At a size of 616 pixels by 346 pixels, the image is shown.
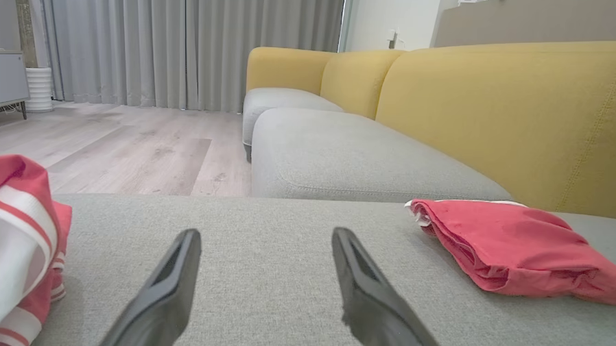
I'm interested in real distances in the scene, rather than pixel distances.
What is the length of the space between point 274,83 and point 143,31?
1548 millimetres

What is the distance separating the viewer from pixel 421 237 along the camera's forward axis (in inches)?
15.80

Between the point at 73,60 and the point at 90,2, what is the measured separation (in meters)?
0.579

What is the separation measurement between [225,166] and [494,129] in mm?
1286

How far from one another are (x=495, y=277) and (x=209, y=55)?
3624 millimetres

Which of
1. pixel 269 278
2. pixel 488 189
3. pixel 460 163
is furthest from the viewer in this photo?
pixel 460 163

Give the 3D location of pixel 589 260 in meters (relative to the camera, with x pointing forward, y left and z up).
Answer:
(0.301, -0.239, -0.075)

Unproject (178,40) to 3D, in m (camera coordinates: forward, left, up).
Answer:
(3.376, 1.302, 1.335)

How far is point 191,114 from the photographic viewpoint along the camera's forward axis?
3257 millimetres

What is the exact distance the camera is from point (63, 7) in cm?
307.8

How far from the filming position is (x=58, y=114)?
2635mm

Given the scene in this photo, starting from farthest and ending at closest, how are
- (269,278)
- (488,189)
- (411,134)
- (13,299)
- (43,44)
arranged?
(43,44), (411,134), (488,189), (269,278), (13,299)

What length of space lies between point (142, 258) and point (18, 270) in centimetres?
14.9

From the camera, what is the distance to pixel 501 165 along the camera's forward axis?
92.1 centimetres

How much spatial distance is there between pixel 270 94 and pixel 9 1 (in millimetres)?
2411

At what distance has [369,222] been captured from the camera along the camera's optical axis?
43.0cm

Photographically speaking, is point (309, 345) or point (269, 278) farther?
point (269, 278)

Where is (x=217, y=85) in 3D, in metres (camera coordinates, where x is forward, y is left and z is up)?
(3.570, 0.960, 0.917)

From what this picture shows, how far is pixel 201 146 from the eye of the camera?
2175mm

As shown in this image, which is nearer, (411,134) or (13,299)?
(13,299)

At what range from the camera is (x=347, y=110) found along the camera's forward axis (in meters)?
2.154

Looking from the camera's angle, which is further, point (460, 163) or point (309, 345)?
point (460, 163)

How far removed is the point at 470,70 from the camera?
1123 millimetres
